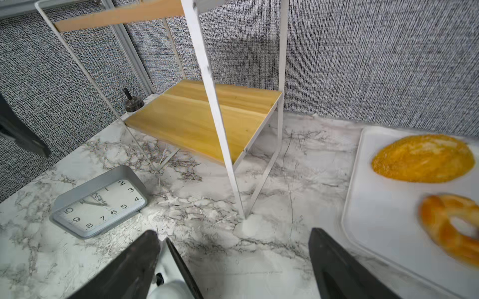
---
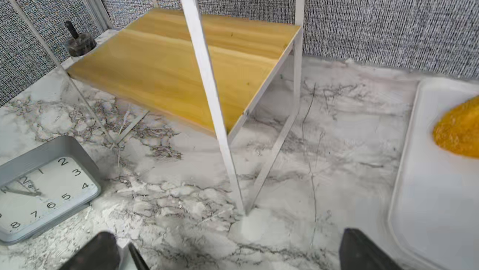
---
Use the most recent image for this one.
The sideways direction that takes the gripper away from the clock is right.
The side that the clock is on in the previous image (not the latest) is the left.
